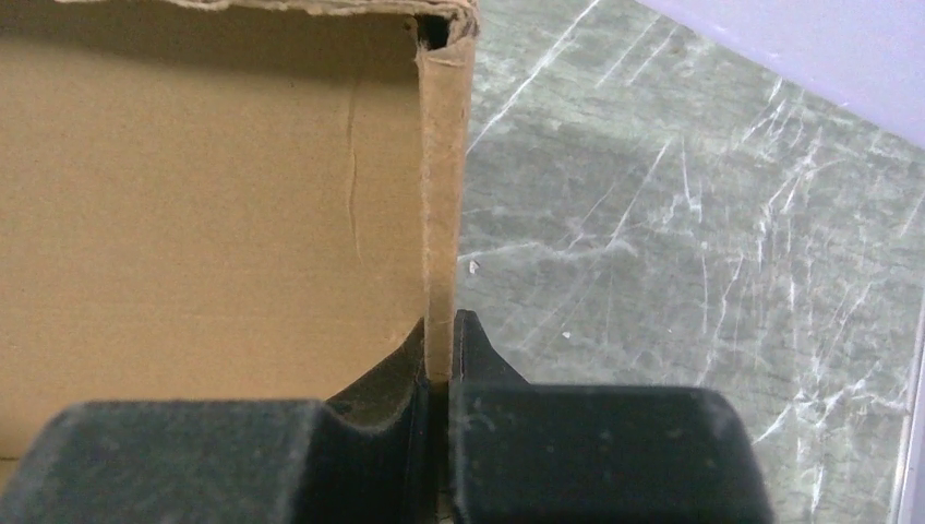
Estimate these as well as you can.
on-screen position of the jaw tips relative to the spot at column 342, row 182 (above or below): Below
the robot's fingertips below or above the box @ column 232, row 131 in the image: Below
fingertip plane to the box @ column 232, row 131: 5.1 centimeters
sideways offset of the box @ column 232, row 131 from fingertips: Left 7.3 centimeters
